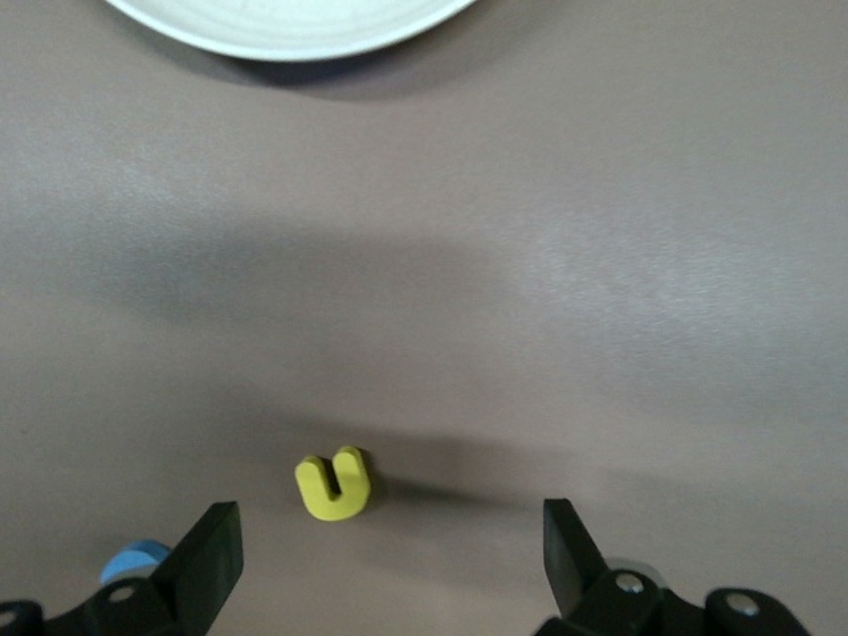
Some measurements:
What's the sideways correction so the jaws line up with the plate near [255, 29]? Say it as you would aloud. left five centimetres
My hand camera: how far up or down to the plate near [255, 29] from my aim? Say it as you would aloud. up fifteen centimetres
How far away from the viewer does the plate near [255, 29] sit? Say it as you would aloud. seventeen centimetres
